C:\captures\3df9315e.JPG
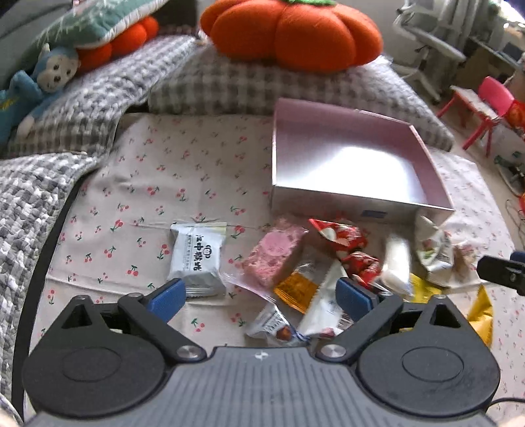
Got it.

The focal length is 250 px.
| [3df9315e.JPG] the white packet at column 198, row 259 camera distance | 23.6 centimetres. |
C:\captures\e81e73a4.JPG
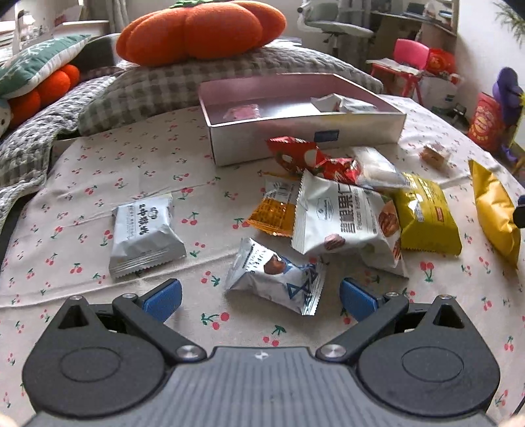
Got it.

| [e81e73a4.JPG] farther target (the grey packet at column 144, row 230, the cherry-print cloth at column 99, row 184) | The cherry-print cloth. |
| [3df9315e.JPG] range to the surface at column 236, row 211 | 28.8 centimetres. |
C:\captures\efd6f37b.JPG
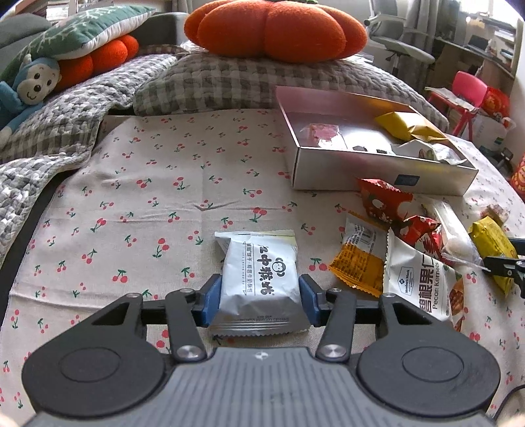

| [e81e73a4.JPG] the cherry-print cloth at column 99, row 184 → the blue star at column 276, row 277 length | 23.7 centimetres. |
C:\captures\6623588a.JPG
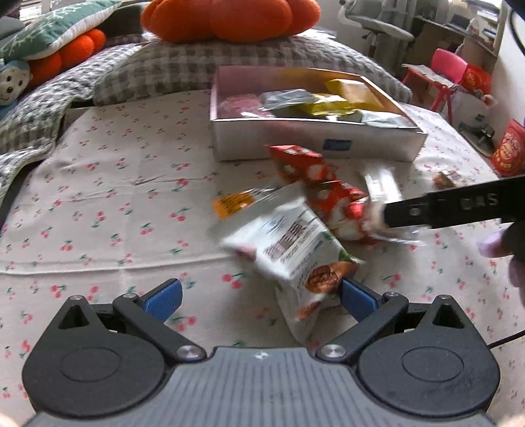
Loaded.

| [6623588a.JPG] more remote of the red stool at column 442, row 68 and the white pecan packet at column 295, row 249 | The red stool. |
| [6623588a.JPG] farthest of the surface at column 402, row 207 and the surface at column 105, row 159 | The surface at column 105, row 159. |
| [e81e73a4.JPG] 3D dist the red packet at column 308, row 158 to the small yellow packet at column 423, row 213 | 10.7 centimetres. |
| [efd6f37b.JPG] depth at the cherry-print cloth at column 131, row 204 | 21.6 centimetres. |
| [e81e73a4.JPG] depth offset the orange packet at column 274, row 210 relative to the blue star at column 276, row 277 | 4.4 centimetres. |
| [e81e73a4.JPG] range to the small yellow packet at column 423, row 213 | 16.4 centimetres. |
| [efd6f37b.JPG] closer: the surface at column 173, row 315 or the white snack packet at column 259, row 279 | The surface at column 173, row 315. |
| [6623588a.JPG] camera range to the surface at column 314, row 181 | 18.9 centimetres. |
